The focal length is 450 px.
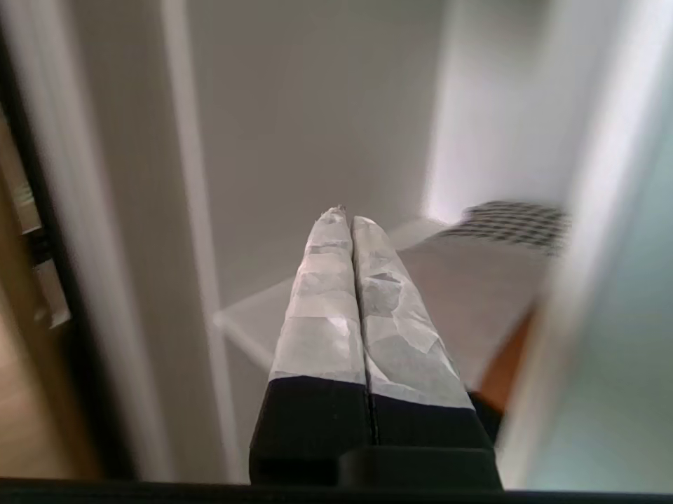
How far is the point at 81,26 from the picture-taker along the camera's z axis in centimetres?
38.3

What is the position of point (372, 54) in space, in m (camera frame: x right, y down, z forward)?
(0.047, -0.256, 0.589)

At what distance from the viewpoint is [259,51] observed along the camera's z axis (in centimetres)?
48.5

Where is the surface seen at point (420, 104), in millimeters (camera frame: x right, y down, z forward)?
(126, -220, 686)

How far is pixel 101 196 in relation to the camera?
44.8 cm

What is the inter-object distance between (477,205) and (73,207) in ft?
1.874

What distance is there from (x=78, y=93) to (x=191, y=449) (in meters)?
0.526

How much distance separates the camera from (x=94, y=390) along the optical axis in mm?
692

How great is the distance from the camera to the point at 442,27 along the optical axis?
2.139 feet

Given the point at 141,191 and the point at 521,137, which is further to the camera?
the point at 521,137

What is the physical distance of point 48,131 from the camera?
0.465 m

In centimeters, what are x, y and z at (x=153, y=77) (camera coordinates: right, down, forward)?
(-18.2, -17.4, 43.9)

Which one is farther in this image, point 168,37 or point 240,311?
point 240,311

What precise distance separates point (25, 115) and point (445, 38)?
0.562 m

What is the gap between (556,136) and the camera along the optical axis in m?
0.622

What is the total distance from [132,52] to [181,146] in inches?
4.04

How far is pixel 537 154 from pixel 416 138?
0.171 meters

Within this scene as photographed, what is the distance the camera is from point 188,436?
0.660 metres

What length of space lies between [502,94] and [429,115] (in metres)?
0.106

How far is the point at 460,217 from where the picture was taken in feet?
2.497
